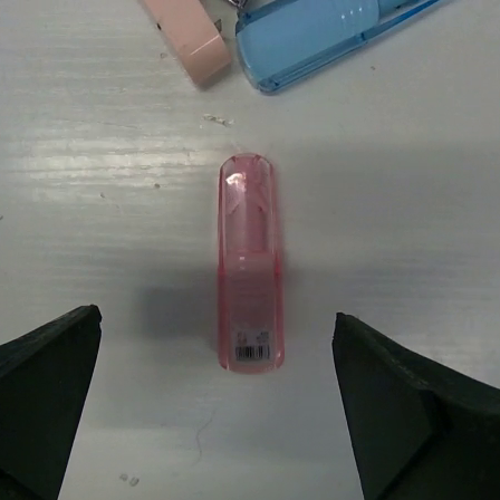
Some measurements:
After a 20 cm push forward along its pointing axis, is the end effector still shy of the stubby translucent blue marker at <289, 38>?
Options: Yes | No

No

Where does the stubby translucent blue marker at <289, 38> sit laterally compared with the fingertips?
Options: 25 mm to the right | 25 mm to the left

25 mm to the right

